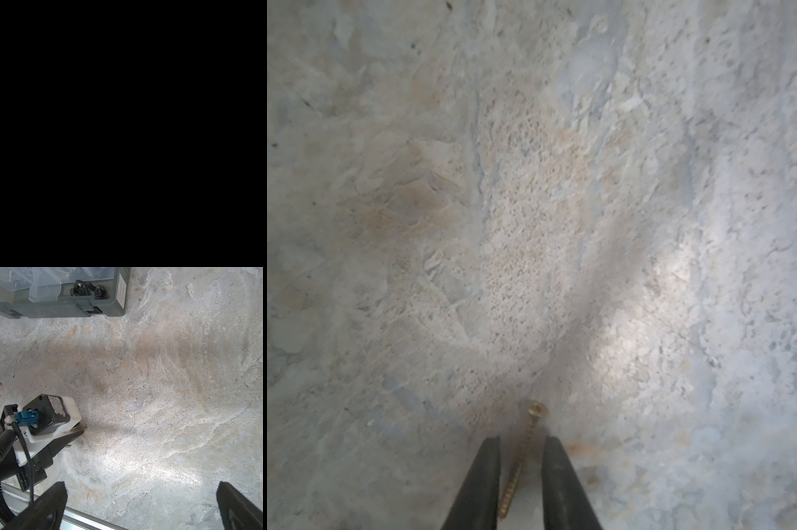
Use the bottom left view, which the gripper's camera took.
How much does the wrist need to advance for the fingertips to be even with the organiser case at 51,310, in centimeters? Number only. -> 25.5
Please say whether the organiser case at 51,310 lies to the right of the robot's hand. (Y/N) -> N
